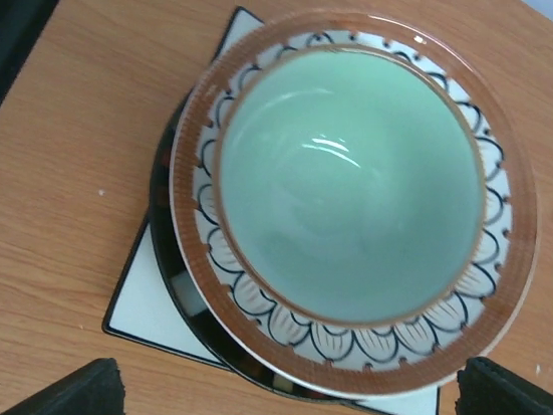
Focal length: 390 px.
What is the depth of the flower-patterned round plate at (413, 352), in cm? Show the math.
Real span ≈ 20.1 cm
Edges: (264, 27), (440, 381)
Span in pixels = √((440 - 264)² + (381 - 27)²) = 395 px
Distance from the camera = focal length × real span / span in pixels = 390 × 20.1 / 395 = 19.8 cm
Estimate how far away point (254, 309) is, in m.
0.192
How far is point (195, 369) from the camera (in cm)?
23.4
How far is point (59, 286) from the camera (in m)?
0.218
